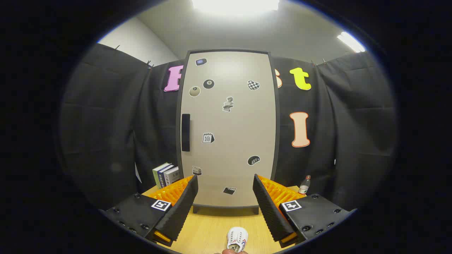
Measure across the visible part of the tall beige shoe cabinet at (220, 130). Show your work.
Actual size ≈ 34.6 cm
Opposite edges: (179, 129), (278, 132)
Size in the image = √((278 − 179)² + (132 − 129)²) = 99 px
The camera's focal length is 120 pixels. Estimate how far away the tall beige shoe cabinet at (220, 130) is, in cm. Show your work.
Depth = focal length × actual size ÷ size in the image = 120 × 34.6 ÷ 99 = 41.9 cm
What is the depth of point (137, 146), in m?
0.890
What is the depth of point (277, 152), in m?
0.391
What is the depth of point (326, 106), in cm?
69.4
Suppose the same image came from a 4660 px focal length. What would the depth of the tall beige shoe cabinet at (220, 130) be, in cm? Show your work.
Depth = focal length × actual size ÷ size in the image = 4660 × 34.6 ÷ 99 = 1628.6 cm
